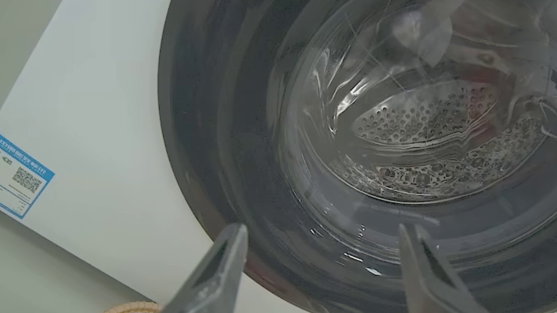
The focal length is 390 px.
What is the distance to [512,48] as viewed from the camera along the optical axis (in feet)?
1.054

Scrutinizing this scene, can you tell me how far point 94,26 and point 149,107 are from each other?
0.074 meters

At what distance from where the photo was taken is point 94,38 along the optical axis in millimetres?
350

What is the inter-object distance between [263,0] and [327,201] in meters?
0.202

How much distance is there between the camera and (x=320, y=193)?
1.329ft

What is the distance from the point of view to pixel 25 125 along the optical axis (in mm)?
408

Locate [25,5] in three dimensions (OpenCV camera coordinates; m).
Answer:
(-0.457, -0.270, 0.783)

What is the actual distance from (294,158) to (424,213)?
168 mm

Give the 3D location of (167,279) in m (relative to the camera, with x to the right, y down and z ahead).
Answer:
(-0.148, 0.164, 0.510)

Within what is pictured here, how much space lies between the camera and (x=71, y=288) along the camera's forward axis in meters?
0.517

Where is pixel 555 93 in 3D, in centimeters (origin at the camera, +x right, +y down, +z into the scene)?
(24.3, -5.7, 32.3)

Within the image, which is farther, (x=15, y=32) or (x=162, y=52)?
(x=15, y=32)

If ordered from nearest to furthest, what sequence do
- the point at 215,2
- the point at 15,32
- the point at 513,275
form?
the point at 215,2 → the point at 513,275 → the point at 15,32

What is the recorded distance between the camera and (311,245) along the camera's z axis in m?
0.409

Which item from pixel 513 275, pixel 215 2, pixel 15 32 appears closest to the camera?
pixel 215 2

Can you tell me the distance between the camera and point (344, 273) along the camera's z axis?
420 millimetres

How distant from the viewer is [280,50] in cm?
33.1

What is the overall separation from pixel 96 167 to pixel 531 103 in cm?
43.2

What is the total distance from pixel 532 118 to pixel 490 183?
0.080m

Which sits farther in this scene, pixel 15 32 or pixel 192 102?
pixel 15 32

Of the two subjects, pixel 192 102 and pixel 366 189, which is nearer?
pixel 192 102

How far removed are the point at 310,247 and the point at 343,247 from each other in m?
0.038

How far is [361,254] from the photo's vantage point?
0.416m
